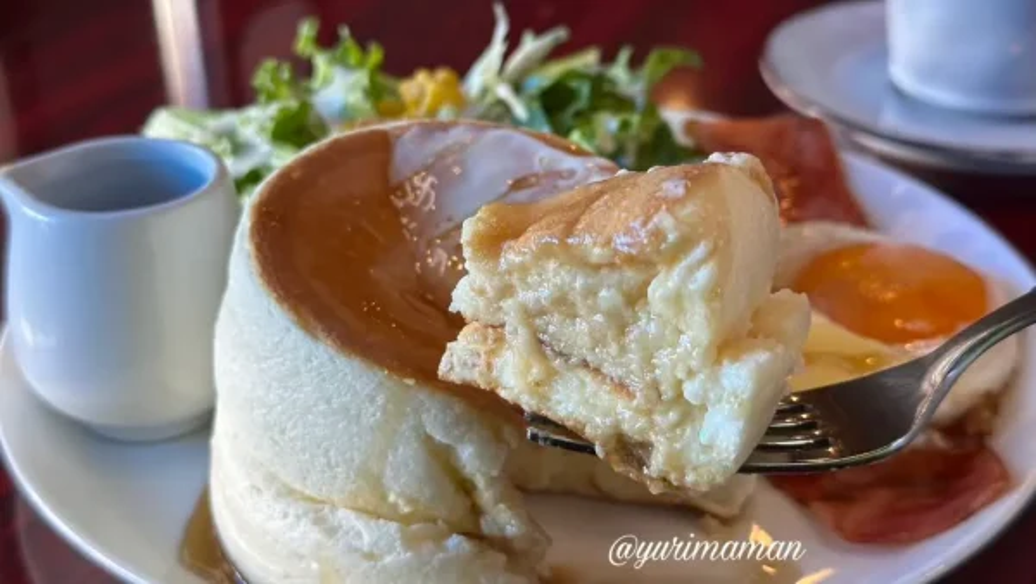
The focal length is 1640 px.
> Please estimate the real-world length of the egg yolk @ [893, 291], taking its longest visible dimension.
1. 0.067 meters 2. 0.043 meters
2
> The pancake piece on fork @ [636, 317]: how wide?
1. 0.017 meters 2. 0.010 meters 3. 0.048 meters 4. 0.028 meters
3
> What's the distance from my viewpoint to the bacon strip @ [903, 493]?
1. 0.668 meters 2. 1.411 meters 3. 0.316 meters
3
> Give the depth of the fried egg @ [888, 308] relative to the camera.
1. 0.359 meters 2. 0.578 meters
1
